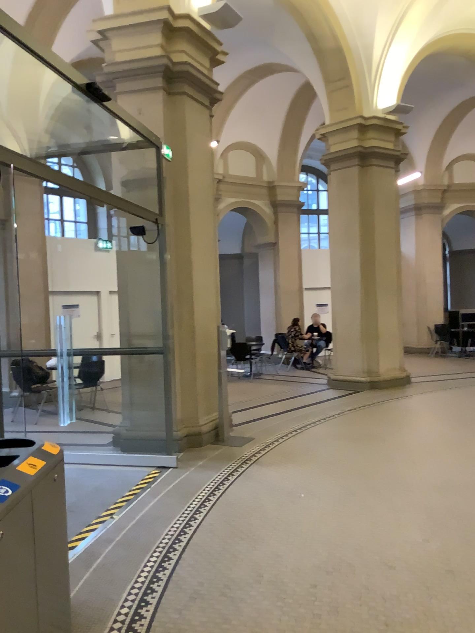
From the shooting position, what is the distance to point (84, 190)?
3.89m

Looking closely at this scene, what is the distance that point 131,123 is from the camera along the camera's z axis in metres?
4.65

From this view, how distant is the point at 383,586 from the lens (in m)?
2.87

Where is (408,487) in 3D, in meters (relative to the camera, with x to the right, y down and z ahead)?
(1.40, 1.43, 4.34)

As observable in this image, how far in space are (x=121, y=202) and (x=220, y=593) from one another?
3112 millimetres

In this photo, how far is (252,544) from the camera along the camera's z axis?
3.39 meters

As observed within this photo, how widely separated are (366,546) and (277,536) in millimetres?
577

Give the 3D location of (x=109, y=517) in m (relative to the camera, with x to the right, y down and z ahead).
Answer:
(-0.97, 1.51, 3.91)

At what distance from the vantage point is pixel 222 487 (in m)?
4.47

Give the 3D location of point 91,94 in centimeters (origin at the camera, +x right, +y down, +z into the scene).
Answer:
(-111, -166, 395)

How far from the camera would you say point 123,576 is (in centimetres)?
305

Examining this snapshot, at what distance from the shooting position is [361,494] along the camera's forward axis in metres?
4.20

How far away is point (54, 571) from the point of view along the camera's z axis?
1.93 metres

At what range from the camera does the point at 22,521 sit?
1735 millimetres
